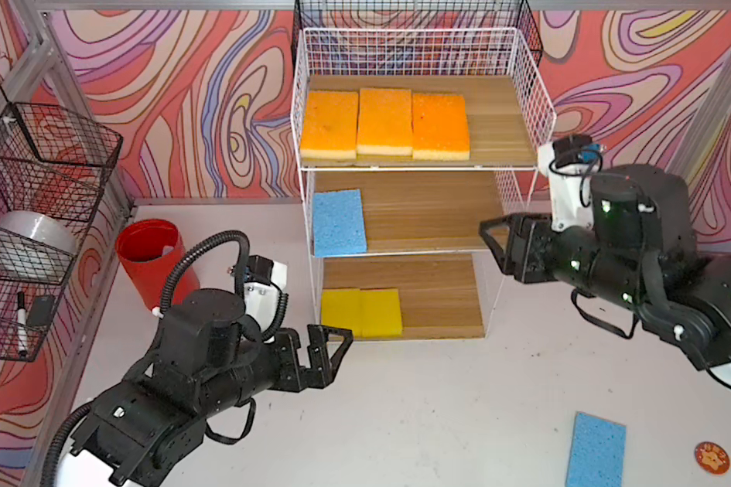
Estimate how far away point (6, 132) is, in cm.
82.2
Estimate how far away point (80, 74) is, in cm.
102.6
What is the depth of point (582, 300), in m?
1.083
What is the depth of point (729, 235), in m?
1.073
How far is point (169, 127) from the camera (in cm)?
112.9
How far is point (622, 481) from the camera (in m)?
0.855
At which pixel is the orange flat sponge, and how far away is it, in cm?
(329, 129), 70.7 cm
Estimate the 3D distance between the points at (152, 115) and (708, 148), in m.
1.115
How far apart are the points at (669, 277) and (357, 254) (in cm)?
44.6
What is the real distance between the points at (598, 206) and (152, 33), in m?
0.841
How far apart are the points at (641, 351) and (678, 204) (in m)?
0.658
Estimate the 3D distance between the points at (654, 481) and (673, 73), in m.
0.731
